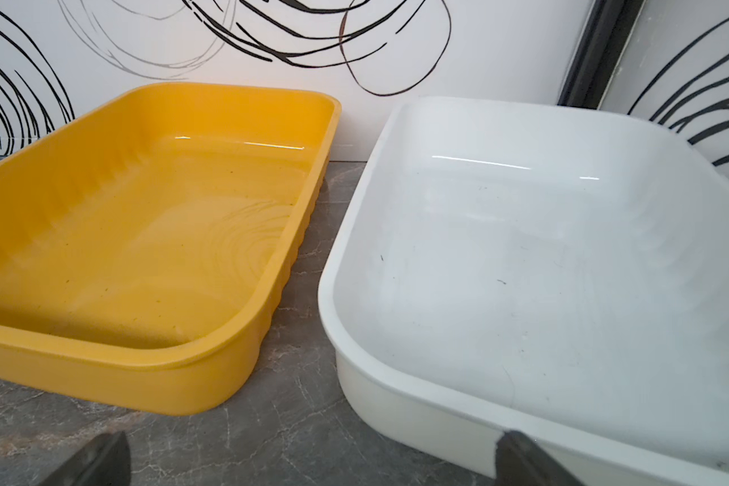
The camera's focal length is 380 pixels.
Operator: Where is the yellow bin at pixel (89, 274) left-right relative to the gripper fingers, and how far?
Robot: 17.9 centimeters to the left.
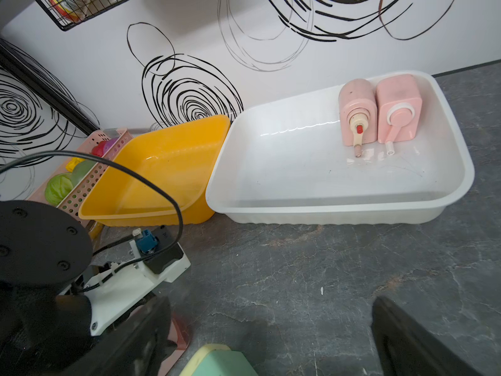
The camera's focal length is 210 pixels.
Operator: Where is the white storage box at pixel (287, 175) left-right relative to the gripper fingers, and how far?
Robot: 3.1 centimeters to the right.
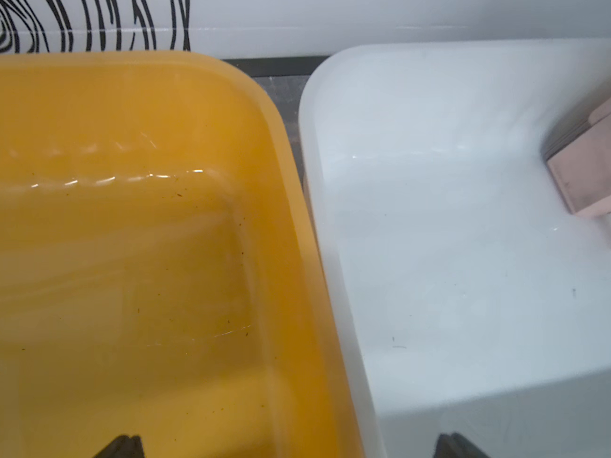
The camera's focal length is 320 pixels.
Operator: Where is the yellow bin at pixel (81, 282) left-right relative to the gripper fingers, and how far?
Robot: 11.9 centimeters to the left.
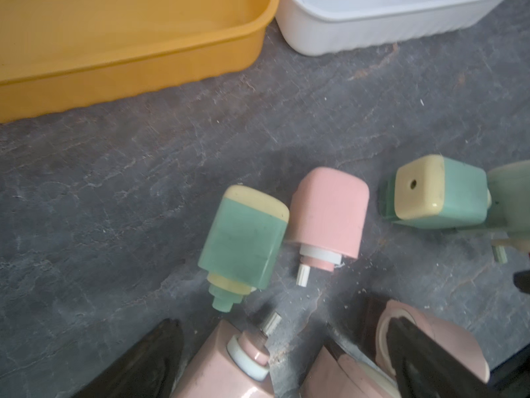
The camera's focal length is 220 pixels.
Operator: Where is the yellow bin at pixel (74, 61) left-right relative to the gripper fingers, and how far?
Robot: 15.6 centimeters to the left.
